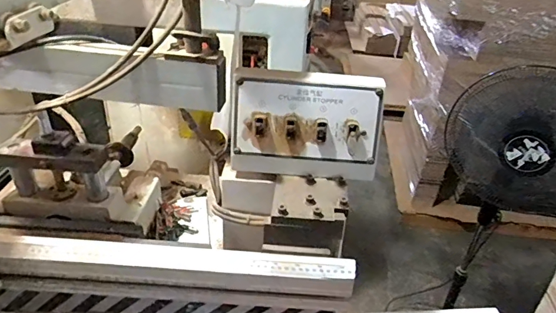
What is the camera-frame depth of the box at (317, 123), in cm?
65.5
